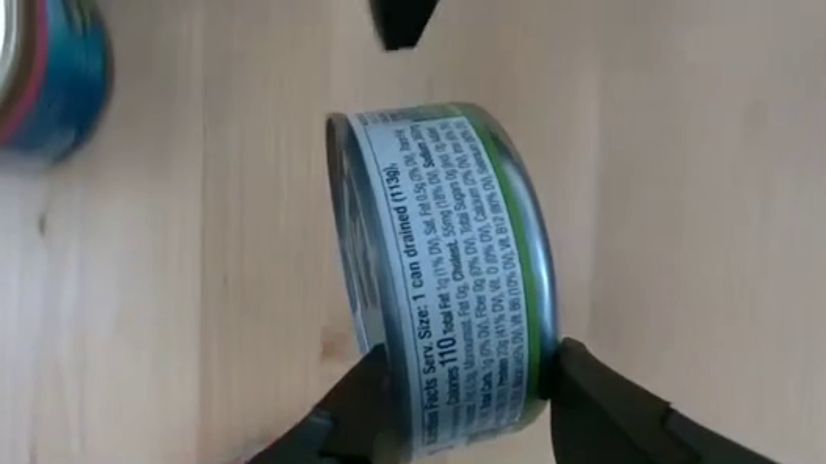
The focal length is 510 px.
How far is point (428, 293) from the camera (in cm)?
9.0
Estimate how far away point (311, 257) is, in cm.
18.9
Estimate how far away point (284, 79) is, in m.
0.186
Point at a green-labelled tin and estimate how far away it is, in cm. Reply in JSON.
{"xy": [447, 267], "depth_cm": 8.9}
